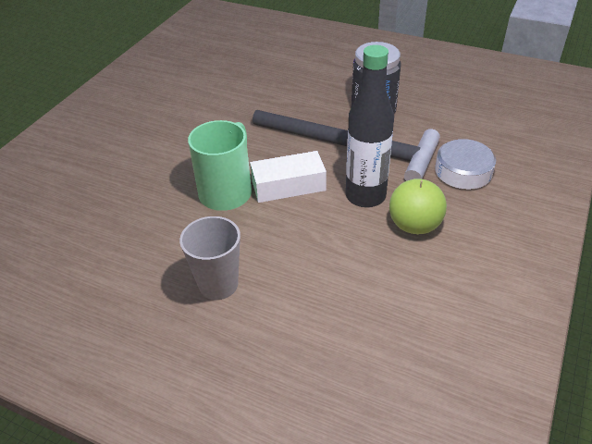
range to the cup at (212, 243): 76.7 centimeters
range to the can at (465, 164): 88.6 centimeters
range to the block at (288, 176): 87.5 centimeters
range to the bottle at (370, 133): 78.6 centimeters
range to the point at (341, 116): 104.2 centimeters
